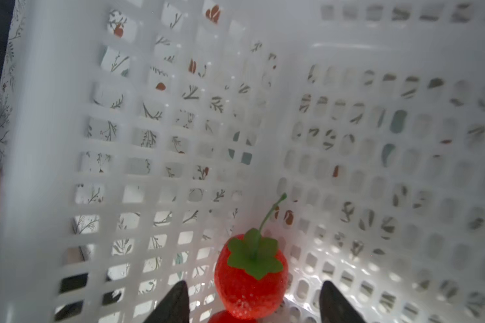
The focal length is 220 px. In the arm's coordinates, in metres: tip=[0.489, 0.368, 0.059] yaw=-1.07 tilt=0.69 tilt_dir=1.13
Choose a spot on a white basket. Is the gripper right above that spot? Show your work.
White basket: pixel (37, 146)
Going straight down, the gripper lands at: (273, 279)
Offset right in the image ≈ -0.040 m
Offset up in the image ≈ 0.052 m
Image right, in the arm's axes = (cos(yaw), sin(yaw)) = (cos(-1.07), sin(-1.07)) = (0.480, -0.877)
Image up, in the arm's axes = (-sin(yaw), cos(yaw)) = (0.877, 0.480)
Move = offset right · image right + offset up · image up = -0.040 · (0.480, -0.877) + 0.052 · (0.877, 0.480) = (0.026, 0.060) m
New position = tip + move = (0.489, 0.368) + (0.026, 0.060) = (0.515, 0.428) m
Distance to move = √(0.026² + 0.060²) = 0.065 m
Lined up (within 0.02 m)? 0.065 ≥ 0.02, so no
